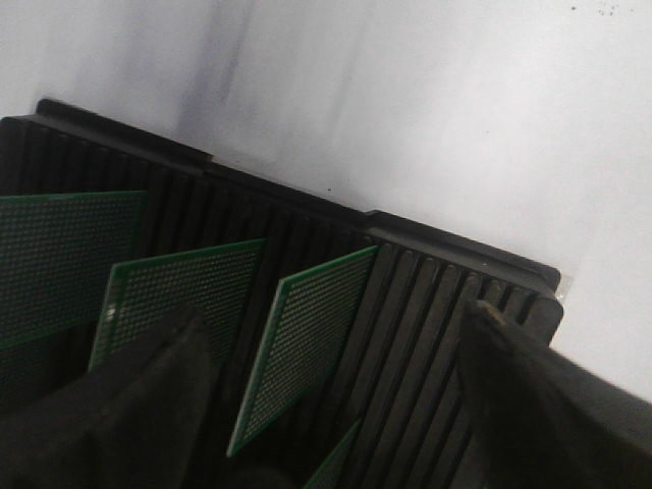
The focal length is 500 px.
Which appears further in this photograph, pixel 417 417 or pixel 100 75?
pixel 100 75

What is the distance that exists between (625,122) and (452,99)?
78mm

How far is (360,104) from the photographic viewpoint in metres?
0.24

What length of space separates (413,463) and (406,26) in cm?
20.1

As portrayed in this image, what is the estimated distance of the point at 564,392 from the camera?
0.250 ft

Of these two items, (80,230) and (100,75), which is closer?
(80,230)

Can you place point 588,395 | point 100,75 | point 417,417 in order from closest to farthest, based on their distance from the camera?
point 588,395 < point 417,417 < point 100,75

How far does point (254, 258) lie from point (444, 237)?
9.3cm

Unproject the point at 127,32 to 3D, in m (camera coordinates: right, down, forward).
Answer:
(-0.098, -0.094, 0.248)

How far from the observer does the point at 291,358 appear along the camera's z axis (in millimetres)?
172

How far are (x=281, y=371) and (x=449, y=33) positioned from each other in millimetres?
169

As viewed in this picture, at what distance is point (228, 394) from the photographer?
232 millimetres

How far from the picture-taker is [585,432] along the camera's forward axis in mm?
70

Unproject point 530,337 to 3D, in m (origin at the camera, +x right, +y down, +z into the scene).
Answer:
(0.039, 0.022, 0.096)

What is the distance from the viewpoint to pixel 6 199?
0.539 ft

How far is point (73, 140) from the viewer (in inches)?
8.67

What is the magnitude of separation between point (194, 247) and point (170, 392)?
0.439 ft

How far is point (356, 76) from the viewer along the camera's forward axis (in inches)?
9.44

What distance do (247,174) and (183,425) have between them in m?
0.16

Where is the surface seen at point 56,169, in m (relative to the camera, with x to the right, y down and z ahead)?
(-0.119, -0.023, 0.222)

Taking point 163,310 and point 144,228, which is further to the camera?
point 144,228

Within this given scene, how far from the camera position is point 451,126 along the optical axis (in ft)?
0.78

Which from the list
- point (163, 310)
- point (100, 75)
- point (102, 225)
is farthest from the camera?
point (100, 75)
